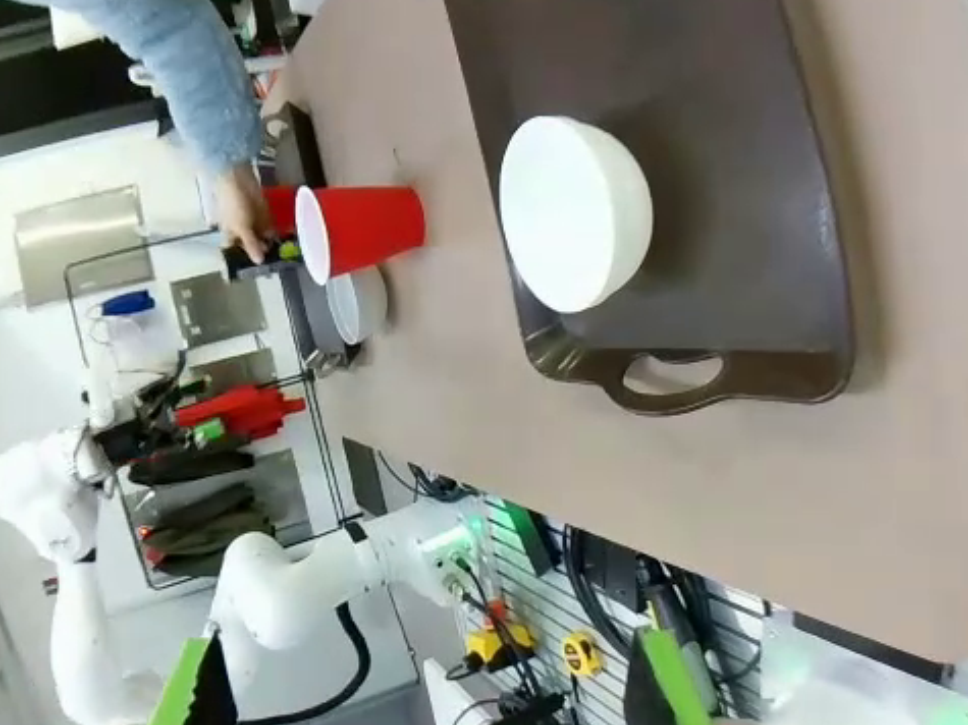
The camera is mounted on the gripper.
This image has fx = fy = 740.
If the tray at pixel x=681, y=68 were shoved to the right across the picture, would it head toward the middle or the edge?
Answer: the edge
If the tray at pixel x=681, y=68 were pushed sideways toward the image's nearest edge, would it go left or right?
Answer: right
